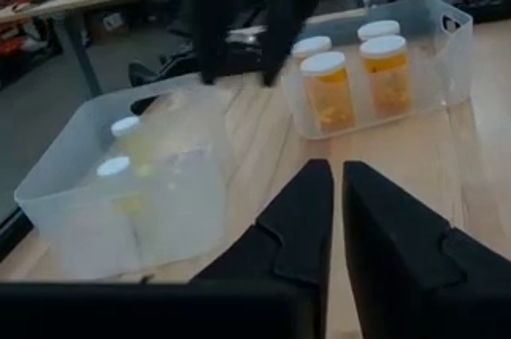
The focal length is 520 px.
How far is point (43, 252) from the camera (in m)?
0.448
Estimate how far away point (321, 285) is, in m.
0.066
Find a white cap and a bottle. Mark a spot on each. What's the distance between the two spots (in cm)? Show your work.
White cap: pixel (327, 62), depth ≈ 50.7 cm
Bottle: pixel (383, 49), depth ≈ 50.7 cm
Gap across the image ≈ 5.6 cm
Depth gap = 50.7 − 50.7 = 0.0 cm
Distance = √(gap across the image² + depth gap²) = √(5.6² + 0.0²) = 5.6 cm
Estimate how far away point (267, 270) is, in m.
0.062
